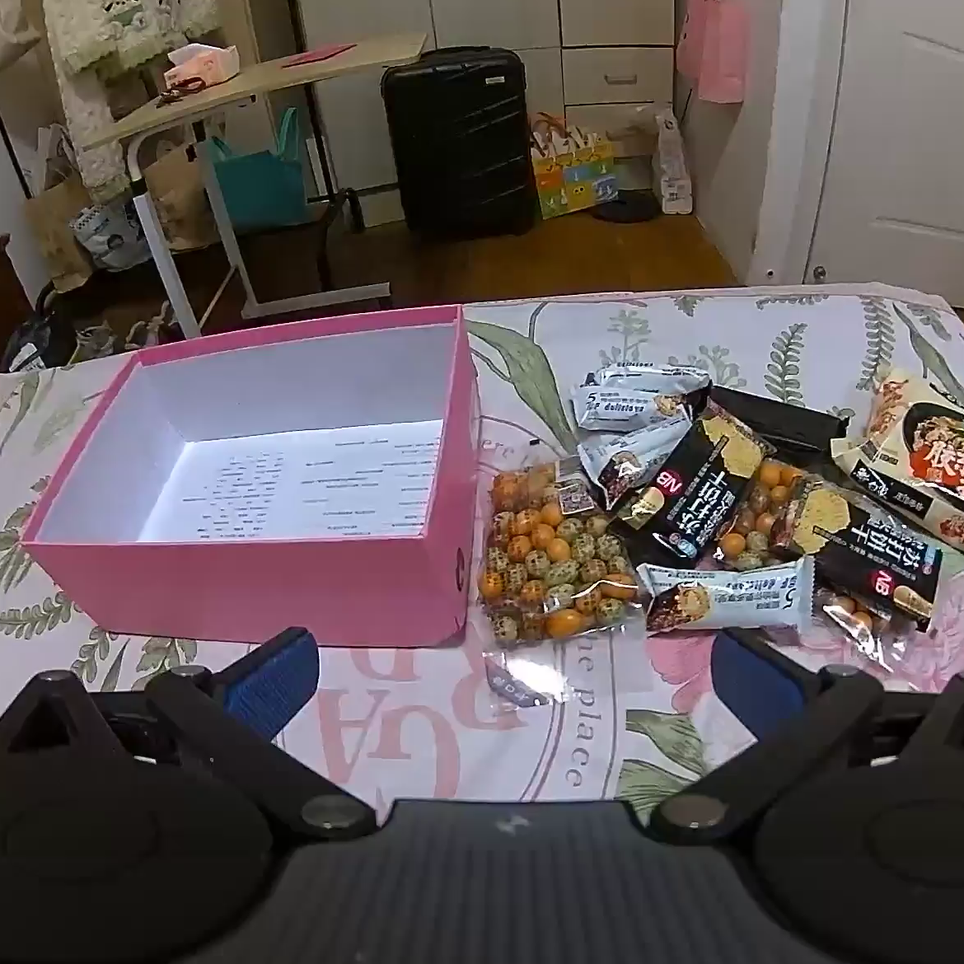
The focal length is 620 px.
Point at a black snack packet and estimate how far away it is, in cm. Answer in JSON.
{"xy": [671, 521], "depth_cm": 35.7}
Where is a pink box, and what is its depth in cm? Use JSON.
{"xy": [250, 484], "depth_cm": 45.6}
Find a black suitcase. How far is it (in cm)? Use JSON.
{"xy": [456, 108], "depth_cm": 128.8}
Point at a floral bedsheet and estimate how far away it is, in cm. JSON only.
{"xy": [392, 726], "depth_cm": 32.1}
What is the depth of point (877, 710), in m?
0.078
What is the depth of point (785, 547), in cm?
32.6
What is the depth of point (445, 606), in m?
0.320
